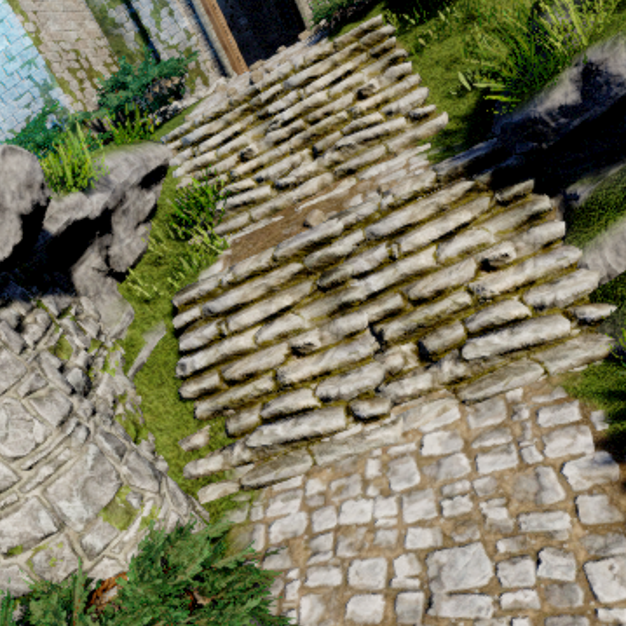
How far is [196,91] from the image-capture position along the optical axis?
1429 cm

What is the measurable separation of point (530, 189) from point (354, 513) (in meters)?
4.21

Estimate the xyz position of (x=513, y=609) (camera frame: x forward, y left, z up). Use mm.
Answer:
(3712, -1427, -2112)

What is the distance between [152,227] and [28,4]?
5952mm

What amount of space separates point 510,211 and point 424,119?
9.18 feet

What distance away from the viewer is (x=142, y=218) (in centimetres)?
928

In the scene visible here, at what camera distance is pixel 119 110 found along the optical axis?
12437 millimetres

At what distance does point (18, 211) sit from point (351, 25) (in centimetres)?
789

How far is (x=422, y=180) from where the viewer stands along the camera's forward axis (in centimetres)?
726

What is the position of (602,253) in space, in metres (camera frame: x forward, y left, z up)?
(5.84, -2.94, 0.56)

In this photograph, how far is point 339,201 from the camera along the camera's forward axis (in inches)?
327

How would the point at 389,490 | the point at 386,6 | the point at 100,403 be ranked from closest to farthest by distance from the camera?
the point at 389,490, the point at 100,403, the point at 386,6

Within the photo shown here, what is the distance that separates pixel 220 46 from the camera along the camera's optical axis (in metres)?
13.9

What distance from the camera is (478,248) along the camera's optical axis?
6.59 m

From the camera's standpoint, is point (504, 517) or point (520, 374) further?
point (520, 374)

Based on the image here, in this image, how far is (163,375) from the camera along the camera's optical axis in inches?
292

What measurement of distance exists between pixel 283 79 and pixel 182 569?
8.86m

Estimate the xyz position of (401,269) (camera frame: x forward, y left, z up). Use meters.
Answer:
(6.66, -1.04, 0.46)

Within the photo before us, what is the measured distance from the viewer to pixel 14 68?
1188 cm

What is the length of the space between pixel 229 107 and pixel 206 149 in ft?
3.22

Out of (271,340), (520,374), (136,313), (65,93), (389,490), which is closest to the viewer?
(389,490)

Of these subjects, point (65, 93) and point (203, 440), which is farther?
point (65, 93)

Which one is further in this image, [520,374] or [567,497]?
[520,374]
